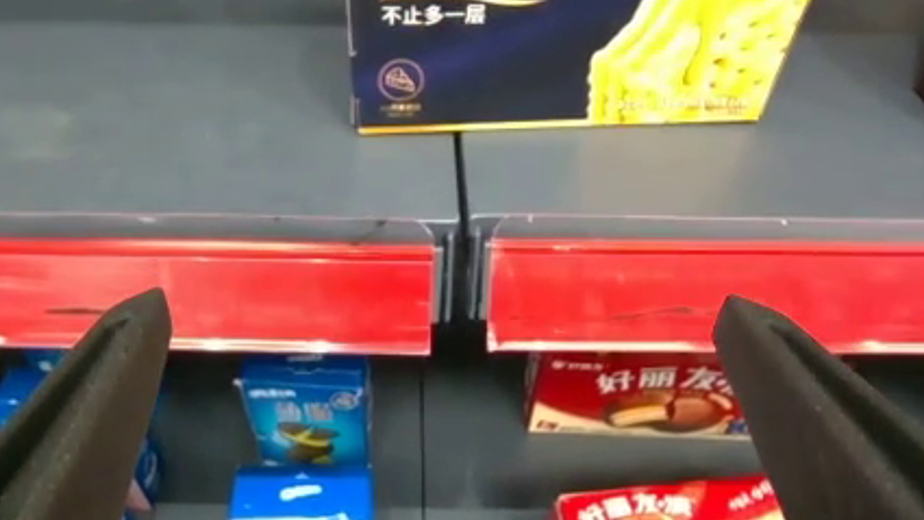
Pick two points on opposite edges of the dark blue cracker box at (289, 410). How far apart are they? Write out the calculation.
True size ≈ 9.6 cm
Endpoints: (246, 410), (368, 410)
Apparent size = 368 - 246 = 122 px
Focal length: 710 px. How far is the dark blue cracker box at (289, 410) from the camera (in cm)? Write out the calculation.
Depth = focal length · true size / apparent size = 710 · 9.6 / 122 = 55.9 cm
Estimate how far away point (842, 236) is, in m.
0.235
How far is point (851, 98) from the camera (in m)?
0.282
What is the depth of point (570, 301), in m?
0.241
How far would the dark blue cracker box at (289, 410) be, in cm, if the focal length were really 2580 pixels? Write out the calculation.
Depth = focal length · true size / apparent size = 2580 · 9.6 / 122 = 203.0 cm
